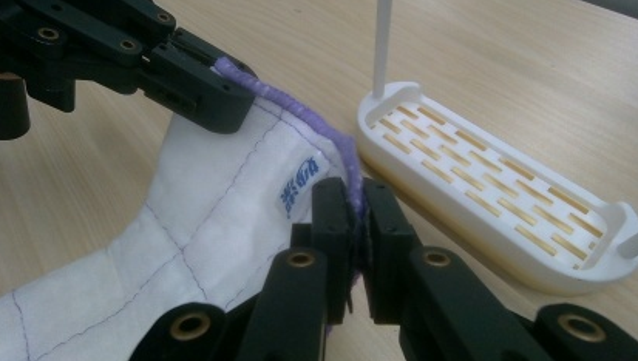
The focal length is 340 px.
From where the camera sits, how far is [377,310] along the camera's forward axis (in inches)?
3.02

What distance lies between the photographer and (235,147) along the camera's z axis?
5.35 inches

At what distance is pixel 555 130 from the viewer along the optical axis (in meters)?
0.23

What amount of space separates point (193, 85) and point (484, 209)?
0.492 ft

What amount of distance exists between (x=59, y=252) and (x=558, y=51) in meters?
0.40

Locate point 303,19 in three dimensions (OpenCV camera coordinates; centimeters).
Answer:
(-1.5, -15.9, 33.0)

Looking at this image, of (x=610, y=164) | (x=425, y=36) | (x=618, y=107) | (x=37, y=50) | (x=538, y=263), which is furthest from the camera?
(x=425, y=36)

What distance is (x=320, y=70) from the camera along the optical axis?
0.28m

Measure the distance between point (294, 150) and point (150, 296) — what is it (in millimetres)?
119

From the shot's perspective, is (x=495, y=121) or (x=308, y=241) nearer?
(x=308, y=241)

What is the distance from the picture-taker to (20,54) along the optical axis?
0.11 m

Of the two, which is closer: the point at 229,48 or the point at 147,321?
the point at 147,321

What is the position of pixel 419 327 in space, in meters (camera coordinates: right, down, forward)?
(0.020, 0.029, 0.066)

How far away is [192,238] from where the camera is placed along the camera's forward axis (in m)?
0.16

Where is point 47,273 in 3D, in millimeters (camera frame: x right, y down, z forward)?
(-157, 54, 191)

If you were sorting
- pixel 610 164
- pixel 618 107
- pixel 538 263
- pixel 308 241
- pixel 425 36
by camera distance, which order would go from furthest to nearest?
1. pixel 425 36
2. pixel 618 107
3. pixel 610 164
4. pixel 538 263
5. pixel 308 241

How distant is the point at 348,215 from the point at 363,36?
26.6 cm

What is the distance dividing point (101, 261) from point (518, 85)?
316 millimetres

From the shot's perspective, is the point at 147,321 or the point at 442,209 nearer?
the point at 147,321

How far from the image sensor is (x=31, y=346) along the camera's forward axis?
0.550 ft

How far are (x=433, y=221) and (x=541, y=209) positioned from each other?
0.190ft

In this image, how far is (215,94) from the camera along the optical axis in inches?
4.78

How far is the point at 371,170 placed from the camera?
0.729 ft
